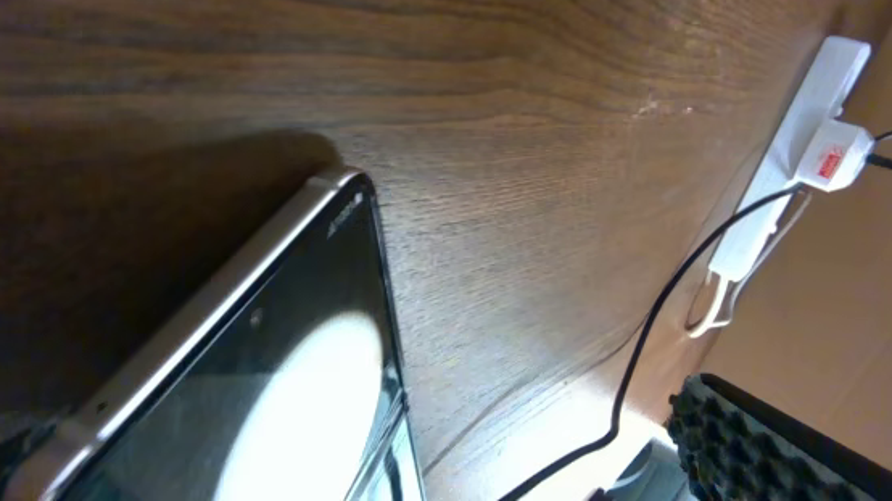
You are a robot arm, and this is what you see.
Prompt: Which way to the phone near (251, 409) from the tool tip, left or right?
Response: left

